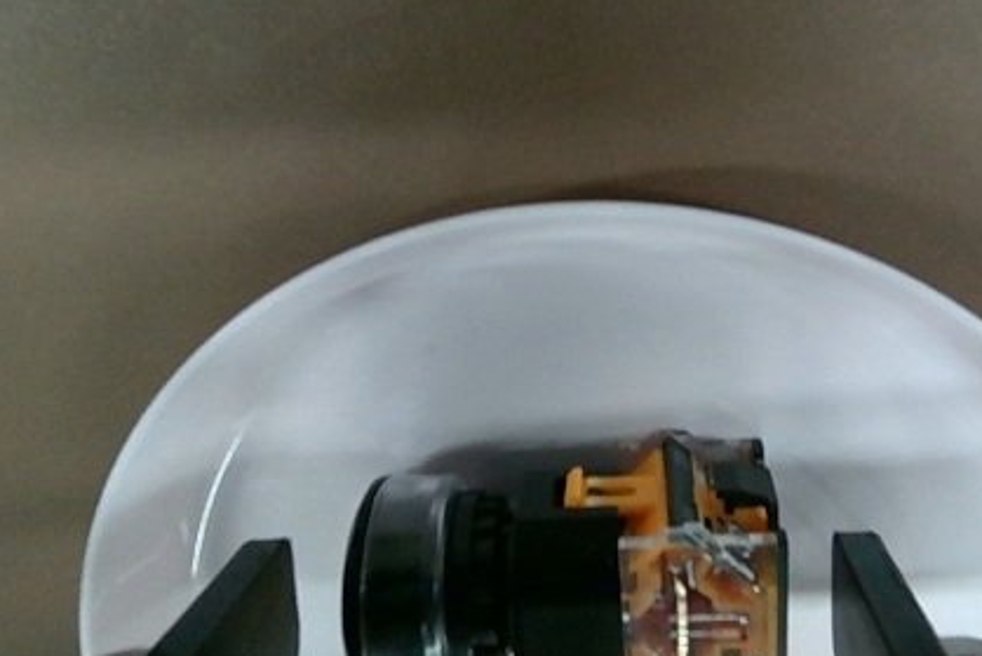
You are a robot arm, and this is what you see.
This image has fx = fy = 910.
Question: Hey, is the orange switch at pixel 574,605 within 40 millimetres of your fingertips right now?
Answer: yes

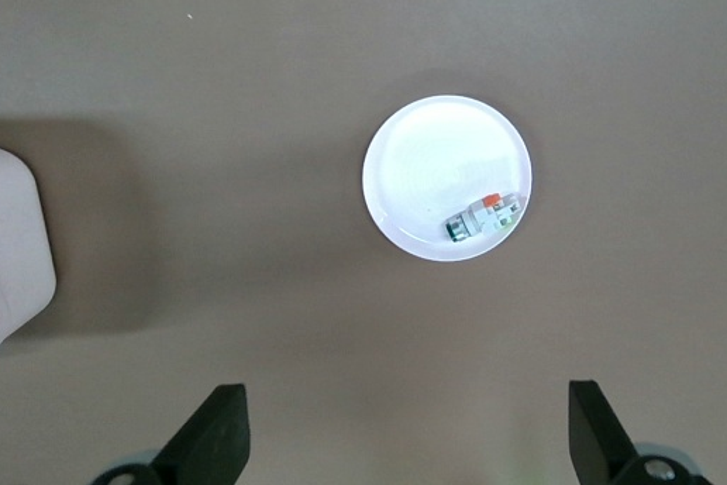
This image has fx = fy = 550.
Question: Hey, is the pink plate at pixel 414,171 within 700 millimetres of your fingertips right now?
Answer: yes

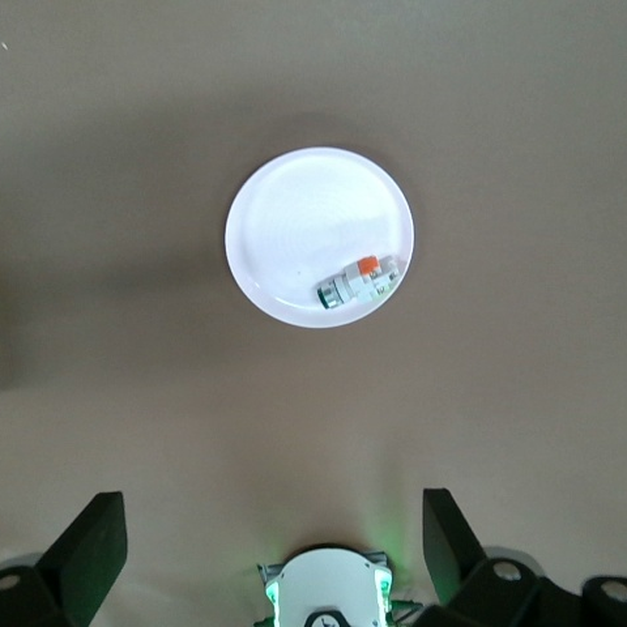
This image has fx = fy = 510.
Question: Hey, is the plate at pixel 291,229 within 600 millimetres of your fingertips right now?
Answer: yes

